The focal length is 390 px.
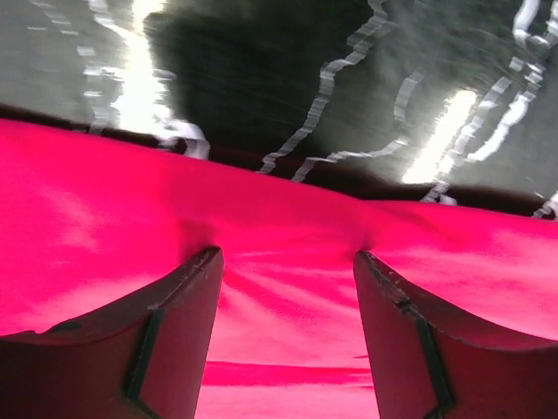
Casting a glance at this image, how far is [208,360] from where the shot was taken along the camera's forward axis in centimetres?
18.3

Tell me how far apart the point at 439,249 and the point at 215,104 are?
0.313 ft

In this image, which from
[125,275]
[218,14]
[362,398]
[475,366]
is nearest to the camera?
[475,366]

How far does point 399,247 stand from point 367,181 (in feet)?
0.090

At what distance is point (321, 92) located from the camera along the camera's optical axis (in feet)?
0.392

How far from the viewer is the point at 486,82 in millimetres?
120

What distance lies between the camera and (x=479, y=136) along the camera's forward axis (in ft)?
0.430

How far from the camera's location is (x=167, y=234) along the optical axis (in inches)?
5.45

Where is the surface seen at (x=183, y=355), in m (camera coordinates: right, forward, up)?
(-0.025, 0.102, -0.038)

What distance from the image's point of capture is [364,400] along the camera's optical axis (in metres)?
0.211

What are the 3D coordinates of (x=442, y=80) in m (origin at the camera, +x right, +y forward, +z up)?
(0.051, 0.119, 0.041)

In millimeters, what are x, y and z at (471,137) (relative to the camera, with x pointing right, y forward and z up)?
(67, 131, 25)

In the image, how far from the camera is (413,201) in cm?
14.5

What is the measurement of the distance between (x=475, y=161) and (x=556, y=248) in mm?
51

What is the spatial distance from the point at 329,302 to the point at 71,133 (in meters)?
0.113

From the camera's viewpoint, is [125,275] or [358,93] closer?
[358,93]

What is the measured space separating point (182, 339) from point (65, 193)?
0.064m

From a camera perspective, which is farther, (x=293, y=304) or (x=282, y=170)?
(x=293, y=304)

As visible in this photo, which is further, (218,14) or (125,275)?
(125,275)

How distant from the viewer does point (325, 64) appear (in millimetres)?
115

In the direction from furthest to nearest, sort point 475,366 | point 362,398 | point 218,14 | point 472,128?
point 362,398 → point 472,128 → point 218,14 → point 475,366

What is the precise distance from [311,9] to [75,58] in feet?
0.222

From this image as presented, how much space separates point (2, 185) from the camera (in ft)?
0.406
